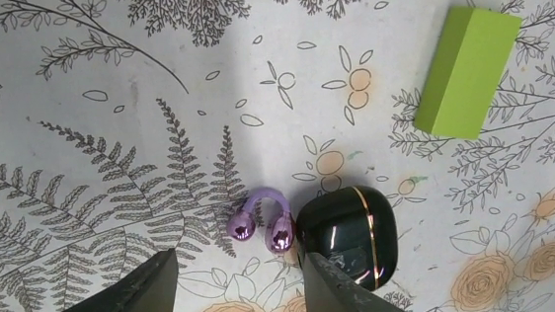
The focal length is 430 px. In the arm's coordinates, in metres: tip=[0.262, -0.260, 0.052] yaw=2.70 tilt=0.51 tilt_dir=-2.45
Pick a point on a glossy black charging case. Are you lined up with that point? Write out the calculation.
Glossy black charging case: at (346, 227)
Going straight down, the gripper lands at: (218, 214)
Gap right in the image ≈ 0.049 m
Gap up in the image ≈ -0.001 m
Image right, in the arm's axes = (cos(yaw), sin(yaw)) = (cos(2.70), sin(2.70)) = (-0.904, 0.427)
Image up, in the arm's axes = (-sin(yaw), cos(yaw)) = (-0.427, -0.904)
Move = gap right · image right + gap up · image up = 0.049 · (-0.904, 0.427) + (-0.001) · (-0.427, -0.904) = (-0.044, 0.022) m
Goal = tip + move = (0.262, -0.260) + (-0.044, 0.022) = (0.218, -0.238) m
Length of the move = √((-0.044)² + 0.022²) = 0.049 m
Lined up (within 0.02 m)? 0.049 ≥ 0.02, so no
